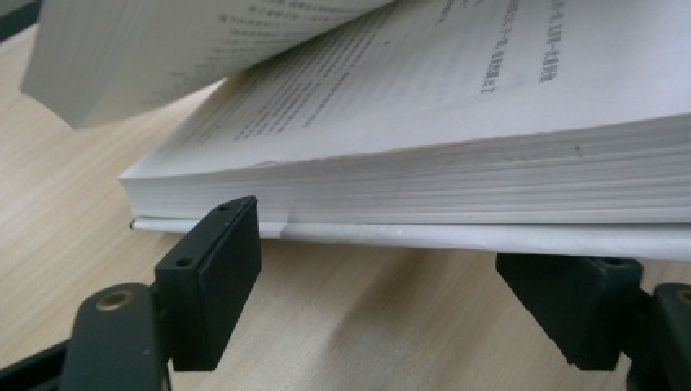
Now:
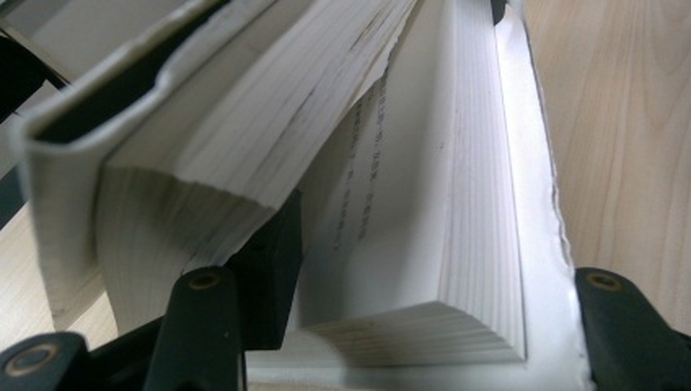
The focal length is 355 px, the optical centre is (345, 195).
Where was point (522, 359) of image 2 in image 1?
out of view
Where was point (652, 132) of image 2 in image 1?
out of view
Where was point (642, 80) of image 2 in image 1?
out of view
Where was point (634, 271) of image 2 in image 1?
out of view
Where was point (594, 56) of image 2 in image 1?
out of view
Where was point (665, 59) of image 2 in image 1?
out of view
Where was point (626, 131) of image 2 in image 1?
out of view
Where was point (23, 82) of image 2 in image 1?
out of view
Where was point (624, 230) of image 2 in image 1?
out of view
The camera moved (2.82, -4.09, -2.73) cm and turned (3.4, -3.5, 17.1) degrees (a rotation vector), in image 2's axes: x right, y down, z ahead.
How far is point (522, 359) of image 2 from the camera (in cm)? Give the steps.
In image 1: out of view, so can't triangulate
Depth by eye ≈ 6.2 cm
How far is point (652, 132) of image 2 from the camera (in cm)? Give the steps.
In image 1: out of view, so can't triangulate
Depth by eye ≈ 18.2 cm
